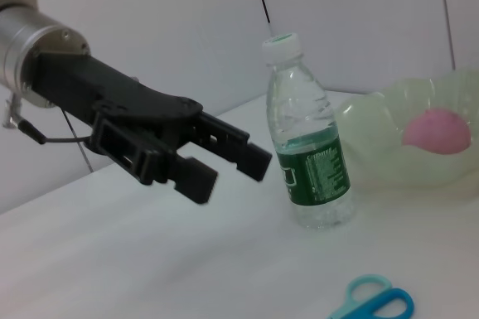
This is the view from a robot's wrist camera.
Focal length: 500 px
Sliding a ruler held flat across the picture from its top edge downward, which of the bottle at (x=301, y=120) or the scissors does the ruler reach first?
the bottle
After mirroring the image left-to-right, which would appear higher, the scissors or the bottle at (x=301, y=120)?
the bottle
